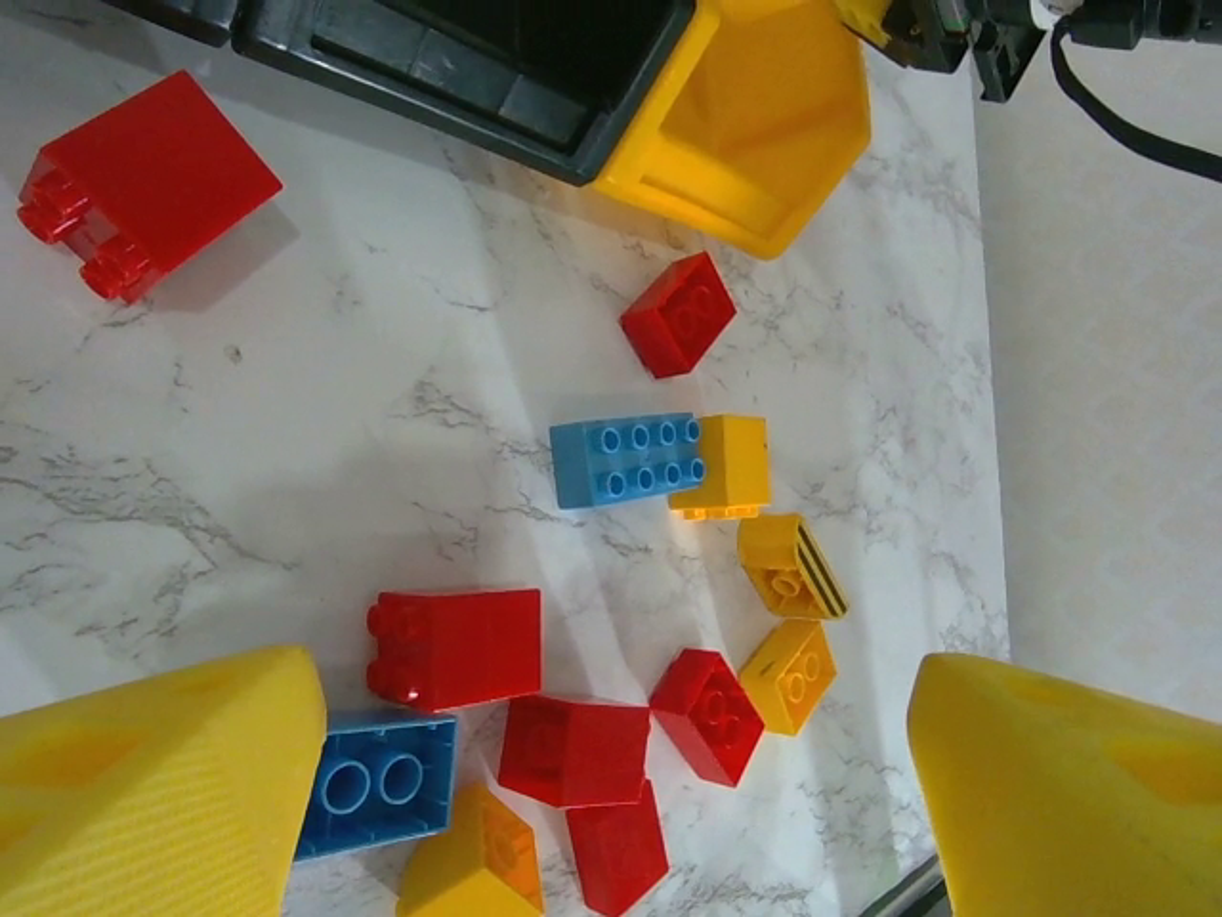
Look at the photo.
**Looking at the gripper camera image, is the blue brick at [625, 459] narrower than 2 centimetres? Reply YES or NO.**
NO

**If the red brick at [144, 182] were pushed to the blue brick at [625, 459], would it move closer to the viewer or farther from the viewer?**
farther

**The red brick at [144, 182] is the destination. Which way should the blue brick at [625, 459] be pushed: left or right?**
left

